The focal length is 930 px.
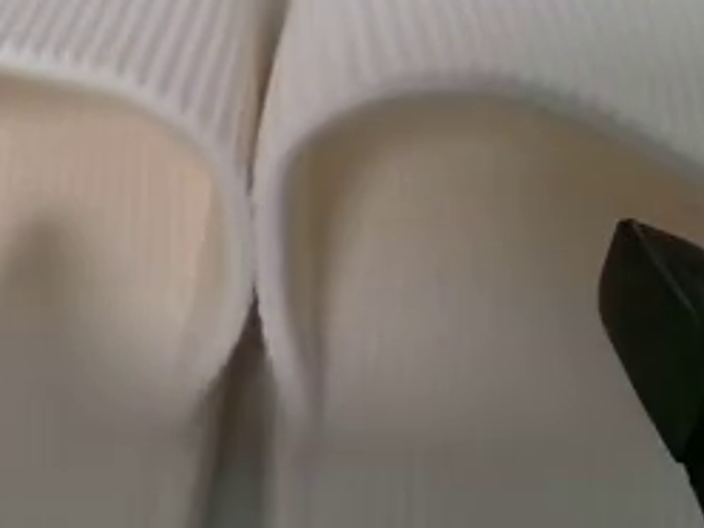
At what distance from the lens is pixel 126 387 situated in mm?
158

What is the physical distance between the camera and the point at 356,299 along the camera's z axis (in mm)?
163

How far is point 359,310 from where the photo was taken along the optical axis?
16.2 cm

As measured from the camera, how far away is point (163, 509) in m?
0.151

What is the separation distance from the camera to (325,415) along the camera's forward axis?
0.513 feet

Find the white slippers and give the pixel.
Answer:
(262, 273)

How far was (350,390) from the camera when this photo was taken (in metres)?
0.157

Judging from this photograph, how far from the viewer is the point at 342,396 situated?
15.7 centimetres

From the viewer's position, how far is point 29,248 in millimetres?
161
